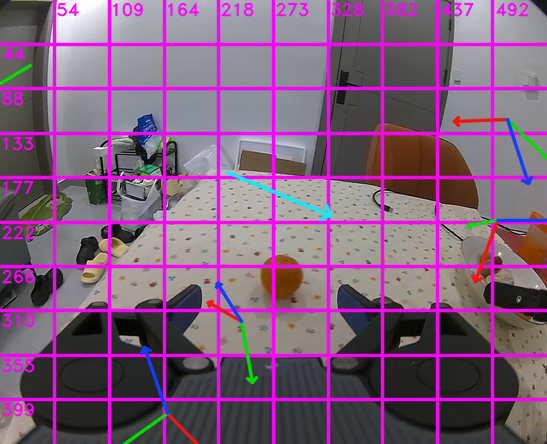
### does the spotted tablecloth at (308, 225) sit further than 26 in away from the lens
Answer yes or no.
No

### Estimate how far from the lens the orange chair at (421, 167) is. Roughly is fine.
27 in

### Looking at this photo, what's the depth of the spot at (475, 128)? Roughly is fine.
41 in

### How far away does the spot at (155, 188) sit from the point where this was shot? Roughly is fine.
58 in

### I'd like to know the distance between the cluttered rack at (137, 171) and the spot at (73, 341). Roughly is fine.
69 in

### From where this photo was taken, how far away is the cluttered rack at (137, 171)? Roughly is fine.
60 in

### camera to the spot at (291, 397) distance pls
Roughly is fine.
2 in

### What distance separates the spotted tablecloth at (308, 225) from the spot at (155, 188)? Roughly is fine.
55 in

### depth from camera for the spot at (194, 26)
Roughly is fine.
50 in

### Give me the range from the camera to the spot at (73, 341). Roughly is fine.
2 in

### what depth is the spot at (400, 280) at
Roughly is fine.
11 in

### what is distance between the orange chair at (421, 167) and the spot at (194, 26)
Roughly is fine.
66 in

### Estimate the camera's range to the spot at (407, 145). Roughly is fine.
25 in

